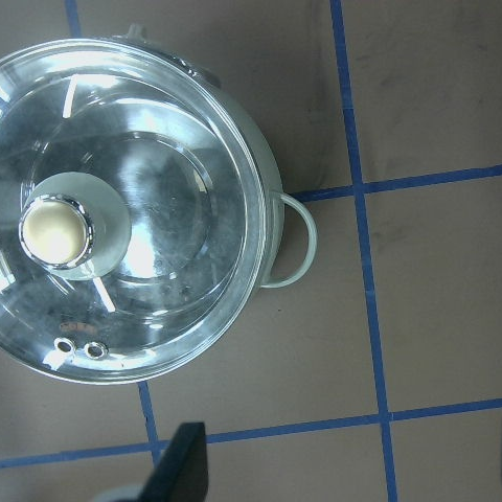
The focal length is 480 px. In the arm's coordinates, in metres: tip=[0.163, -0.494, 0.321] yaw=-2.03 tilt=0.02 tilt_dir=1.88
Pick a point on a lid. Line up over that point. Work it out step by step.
Lid: at (140, 230)
Going straight down, the gripper lands at: (331, 275)
Error right in the picture ≈ -0.143 m
Error up in the picture ≈ 0.054 m
Picture right, in the arm's axes = (cos(yaw), sin(yaw)) = (cos(-2.03), sin(-2.03)) = (-0.443, -0.896)
Picture up, in the arm's axes = (-sin(yaw), cos(yaw)) = (0.896, -0.443)
Move = error right × picture right + error up × picture up = -0.143 × (-0.443, -0.896) + 0.054 × (0.896, -0.443) = (0.112, 0.104) m
Target = tip + move = (0.163, -0.494) + (0.112, 0.104) = (0.275, -0.390) m
Length of the move = √(0.112² + 0.104²) = 0.153 m
Already lined up (within 0.02 m)? 0.153 ≥ 0.02, so no
